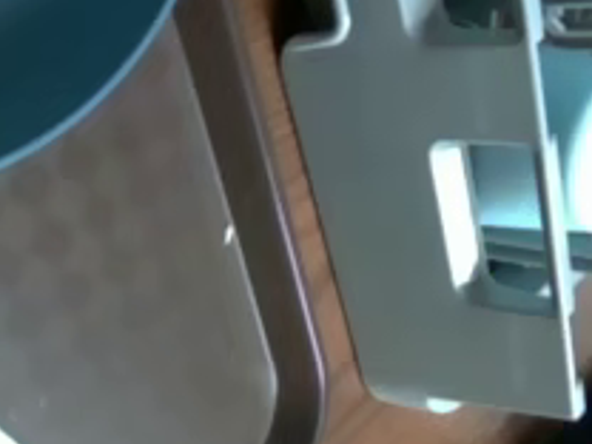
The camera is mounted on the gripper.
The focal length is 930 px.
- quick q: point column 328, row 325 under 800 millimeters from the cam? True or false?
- true
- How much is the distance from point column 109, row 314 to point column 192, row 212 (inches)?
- 1.8 inches
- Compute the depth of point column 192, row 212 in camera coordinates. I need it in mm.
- 314 millimeters
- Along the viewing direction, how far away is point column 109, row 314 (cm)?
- 29.5 centimeters
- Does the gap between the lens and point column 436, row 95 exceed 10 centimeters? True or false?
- true
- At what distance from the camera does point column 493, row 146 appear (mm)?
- 310 millimeters
